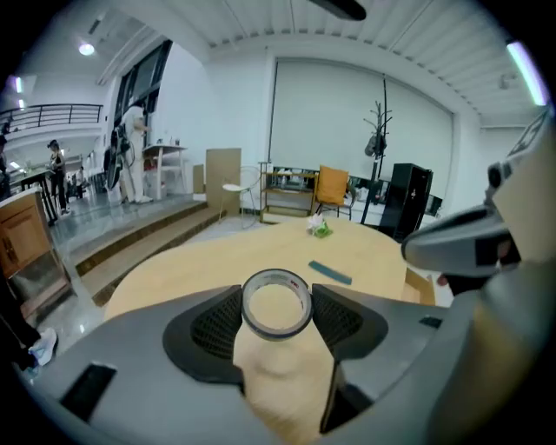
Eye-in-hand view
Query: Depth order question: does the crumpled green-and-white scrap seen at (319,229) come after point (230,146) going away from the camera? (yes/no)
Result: no
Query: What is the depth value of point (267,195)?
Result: 197 cm
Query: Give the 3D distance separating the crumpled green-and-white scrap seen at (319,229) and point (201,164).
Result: 224 cm
